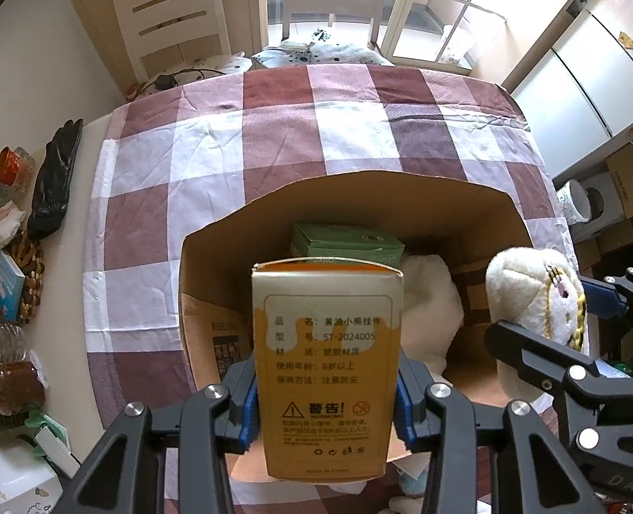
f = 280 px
What is the depth value of point <355, 410>, in centimetres?
8.4
How much distance separates the camera from point <215, 427>, in centimetres?
6.7
Find the depth of point <223, 390>. Give it in centimetres.
7.9
how far away is point <280, 228> from the camera in this shot
Give it in centimetres.
19.7
Let me check the distance from point <215, 427> to point <355, 410>. Give it in centimetres.
4.6
Which is farther away in this picture, point <236, 415> or point <144, 108>?
point <144, 108>
